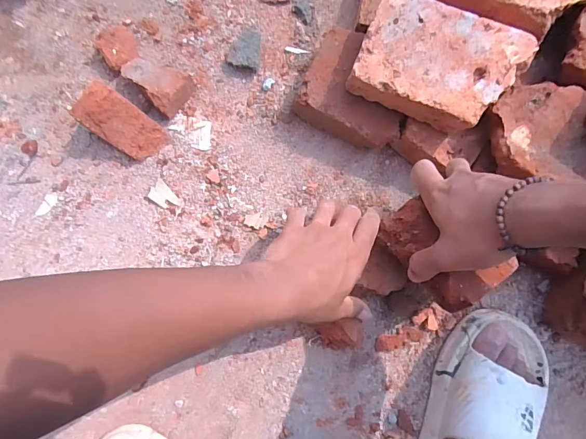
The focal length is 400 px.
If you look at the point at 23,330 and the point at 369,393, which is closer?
the point at 23,330

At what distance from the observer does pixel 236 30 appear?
19.36 inches

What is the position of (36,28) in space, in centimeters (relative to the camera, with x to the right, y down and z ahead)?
(-30.5, -22.7, 47.7)

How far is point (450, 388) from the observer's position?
0.44m

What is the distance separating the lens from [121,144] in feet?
1.47

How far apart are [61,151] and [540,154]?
52.3cm

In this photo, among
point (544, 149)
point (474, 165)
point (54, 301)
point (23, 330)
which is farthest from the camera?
point (474, 165)

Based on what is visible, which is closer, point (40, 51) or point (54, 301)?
point (54, 301)

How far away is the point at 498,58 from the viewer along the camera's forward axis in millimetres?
395

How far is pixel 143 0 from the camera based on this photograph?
48.7cm

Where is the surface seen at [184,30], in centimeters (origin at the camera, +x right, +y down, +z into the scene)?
(-13.2, -23.0, 48.9)

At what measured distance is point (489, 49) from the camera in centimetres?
39.5

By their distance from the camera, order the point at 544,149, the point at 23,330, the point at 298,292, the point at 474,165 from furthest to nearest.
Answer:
the point at 474,165 → the point at 544,149 → the point at 298,292 → the point at 23,330

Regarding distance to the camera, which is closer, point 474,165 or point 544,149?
point 544,149

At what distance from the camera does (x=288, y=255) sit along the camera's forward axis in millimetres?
351

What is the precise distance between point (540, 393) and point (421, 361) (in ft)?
0.41

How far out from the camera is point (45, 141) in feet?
1.54

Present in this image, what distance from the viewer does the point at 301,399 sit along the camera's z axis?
464mm

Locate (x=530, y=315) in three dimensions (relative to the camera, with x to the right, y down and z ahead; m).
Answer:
(0.283, 0.115, 0.480)

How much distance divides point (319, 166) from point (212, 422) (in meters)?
0.32

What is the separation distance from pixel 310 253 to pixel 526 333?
27.8cm

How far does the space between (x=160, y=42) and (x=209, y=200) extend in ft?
0.66

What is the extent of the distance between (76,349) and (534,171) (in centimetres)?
41.4
